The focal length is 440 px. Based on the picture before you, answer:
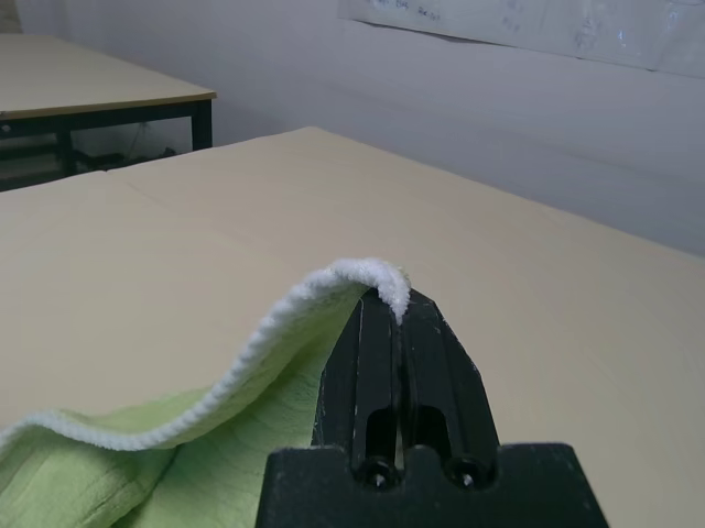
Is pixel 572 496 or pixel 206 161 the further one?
pixel 206 161

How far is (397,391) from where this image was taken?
0.084 meters

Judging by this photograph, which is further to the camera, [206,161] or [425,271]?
[206,161]

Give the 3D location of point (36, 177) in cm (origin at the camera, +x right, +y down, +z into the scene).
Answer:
(-173.9, -50.4, 239.8)

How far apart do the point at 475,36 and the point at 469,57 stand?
0.056 meters

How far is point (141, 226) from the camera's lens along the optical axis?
0.625 meters

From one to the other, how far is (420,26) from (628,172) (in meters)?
0.745

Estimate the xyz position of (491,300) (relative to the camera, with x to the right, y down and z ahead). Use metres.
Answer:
(0.201, 0.047, 0.609)

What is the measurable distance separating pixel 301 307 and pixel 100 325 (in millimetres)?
407

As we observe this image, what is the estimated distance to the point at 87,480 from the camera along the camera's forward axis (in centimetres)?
25.6

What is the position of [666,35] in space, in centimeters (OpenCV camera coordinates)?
(73.9, -54.0, 100.1)

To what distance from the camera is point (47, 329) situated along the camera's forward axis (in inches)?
16.77

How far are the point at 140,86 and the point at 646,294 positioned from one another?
1.532m

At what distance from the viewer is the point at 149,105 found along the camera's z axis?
1.330 m

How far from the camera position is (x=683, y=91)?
101.3 centimetres

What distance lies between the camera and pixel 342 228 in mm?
726

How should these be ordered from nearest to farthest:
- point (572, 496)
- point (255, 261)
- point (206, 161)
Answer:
point (572, 496), point (255, 261), point (206, 161)

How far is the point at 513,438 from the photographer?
408 mm

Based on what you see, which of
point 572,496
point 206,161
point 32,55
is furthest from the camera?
point 32,55

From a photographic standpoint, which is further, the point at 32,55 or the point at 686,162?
the point at 32,55

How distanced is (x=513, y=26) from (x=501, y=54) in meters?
0.073

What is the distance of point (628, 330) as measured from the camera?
602 millimetres

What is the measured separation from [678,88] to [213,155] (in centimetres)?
108.6
